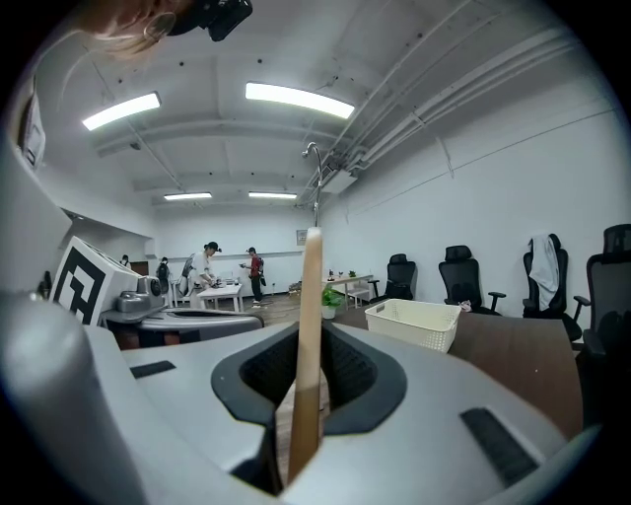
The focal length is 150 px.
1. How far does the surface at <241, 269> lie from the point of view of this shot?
441.4 cm
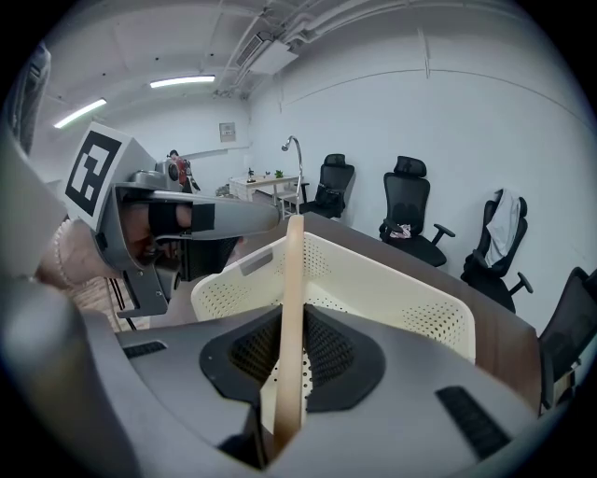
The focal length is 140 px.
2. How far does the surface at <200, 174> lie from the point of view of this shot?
332.2 cm
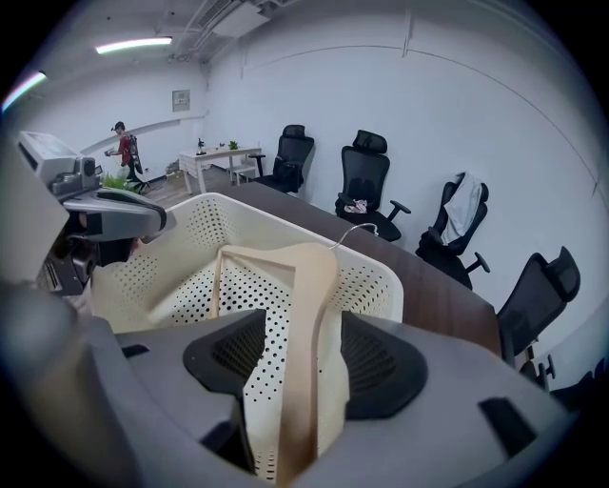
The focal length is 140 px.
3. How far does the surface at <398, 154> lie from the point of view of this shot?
113.2 cm
